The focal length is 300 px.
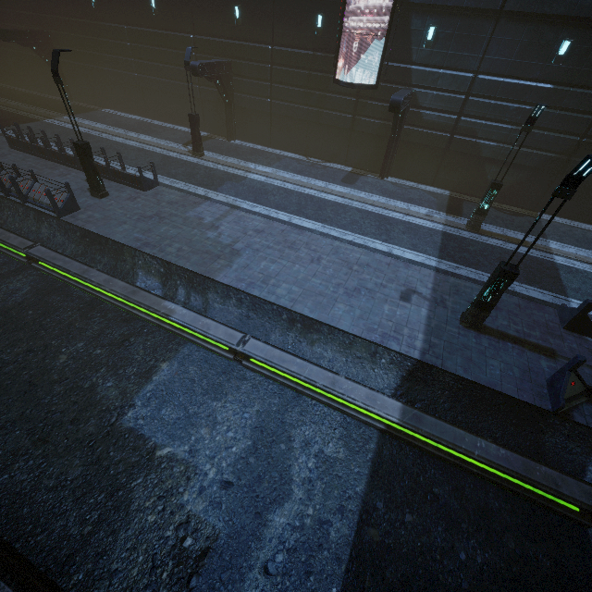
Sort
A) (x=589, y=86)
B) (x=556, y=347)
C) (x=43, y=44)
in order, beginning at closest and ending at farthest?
(x=556, y=347), (x=589, y=86), (x=43, y=44)

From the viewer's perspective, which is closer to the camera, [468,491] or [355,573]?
[355,573]

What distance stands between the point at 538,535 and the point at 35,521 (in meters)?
11.3

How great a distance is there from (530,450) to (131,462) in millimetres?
10499

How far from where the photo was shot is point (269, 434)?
805cm

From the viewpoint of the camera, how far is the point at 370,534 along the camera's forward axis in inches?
262

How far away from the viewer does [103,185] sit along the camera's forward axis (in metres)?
14.4

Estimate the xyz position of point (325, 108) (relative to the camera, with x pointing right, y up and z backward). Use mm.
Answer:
(1896, 12192, -19266)

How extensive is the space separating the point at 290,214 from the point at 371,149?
8.95 meters

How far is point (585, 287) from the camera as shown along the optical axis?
40.9 ft

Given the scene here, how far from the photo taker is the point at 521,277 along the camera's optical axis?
12625 mm

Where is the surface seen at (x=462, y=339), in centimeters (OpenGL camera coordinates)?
(544, -144, -970)

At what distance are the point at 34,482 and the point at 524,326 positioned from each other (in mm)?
14827

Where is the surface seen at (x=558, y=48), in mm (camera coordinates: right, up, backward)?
(12195, 11507, -13766)

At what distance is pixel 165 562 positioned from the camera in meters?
6.03

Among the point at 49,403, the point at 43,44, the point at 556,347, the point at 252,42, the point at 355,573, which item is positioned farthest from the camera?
the point at 43,44

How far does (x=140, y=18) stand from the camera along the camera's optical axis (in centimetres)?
2094

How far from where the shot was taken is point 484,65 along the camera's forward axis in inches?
595

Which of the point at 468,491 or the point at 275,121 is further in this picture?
the point at 275,121

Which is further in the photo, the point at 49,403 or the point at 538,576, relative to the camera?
the point at 49,403

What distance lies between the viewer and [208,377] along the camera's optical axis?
915 centimetres

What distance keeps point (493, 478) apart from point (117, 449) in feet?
31.4

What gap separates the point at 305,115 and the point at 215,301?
15.7m
